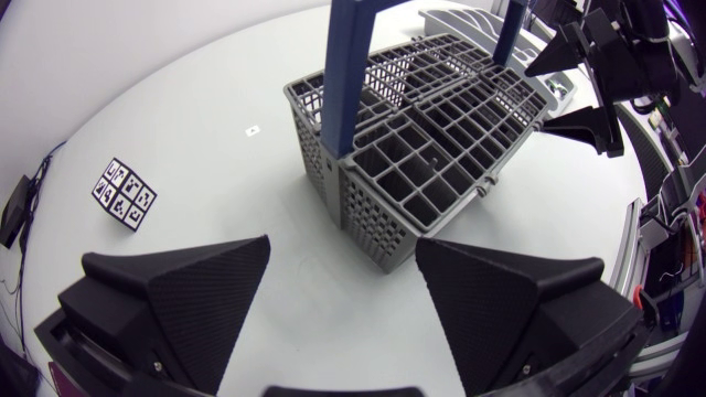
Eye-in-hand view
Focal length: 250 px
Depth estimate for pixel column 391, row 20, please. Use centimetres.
The camera is 52.0 centimetres from pixel column 391, row 20.
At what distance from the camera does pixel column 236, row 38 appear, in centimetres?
48.0 centimetres or so.
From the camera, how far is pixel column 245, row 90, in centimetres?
Roughly 36.5 centimetres.
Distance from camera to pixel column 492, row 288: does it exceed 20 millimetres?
Yes
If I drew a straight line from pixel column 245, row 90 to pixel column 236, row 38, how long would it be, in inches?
My estimate is 9.4 inches.
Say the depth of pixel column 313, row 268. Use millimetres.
Looks like 225 millimetres.
